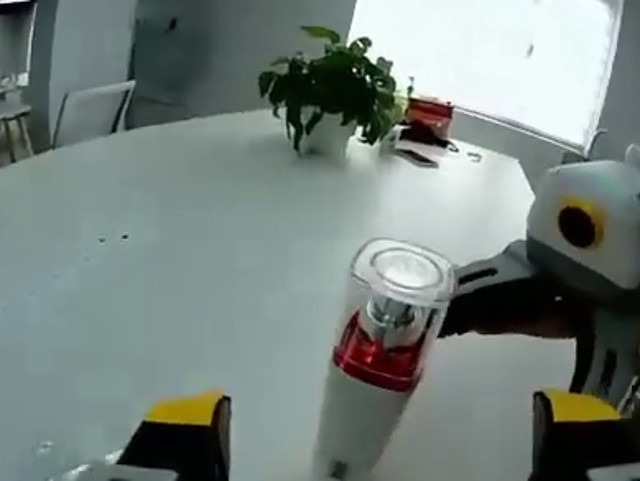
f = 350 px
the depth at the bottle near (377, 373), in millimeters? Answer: 129 millimeters
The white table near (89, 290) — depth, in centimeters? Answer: 31.5 centimeters
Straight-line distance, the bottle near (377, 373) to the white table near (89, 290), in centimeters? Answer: 33.2 centimeters
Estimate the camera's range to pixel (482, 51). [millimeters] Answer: 1847 millimeters
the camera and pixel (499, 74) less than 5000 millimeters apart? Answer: yes
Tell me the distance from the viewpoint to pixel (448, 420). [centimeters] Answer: 24.1 centimeters
